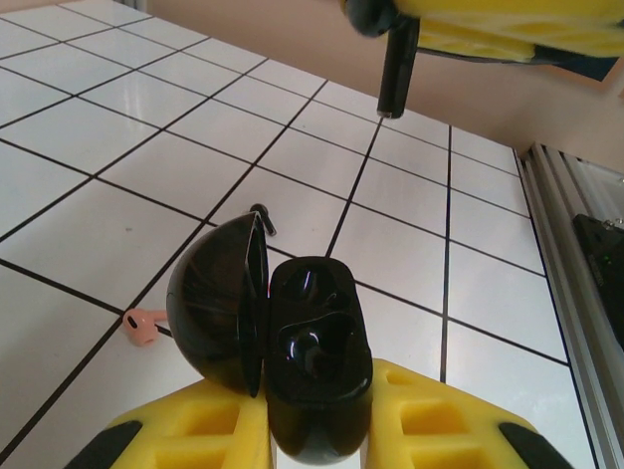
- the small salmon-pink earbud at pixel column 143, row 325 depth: 22.1 centimeters
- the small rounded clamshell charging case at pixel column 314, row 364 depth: 7.7 centimeters
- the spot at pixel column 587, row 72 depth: 56.6 centimeters
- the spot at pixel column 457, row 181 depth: 46.9 centimeters
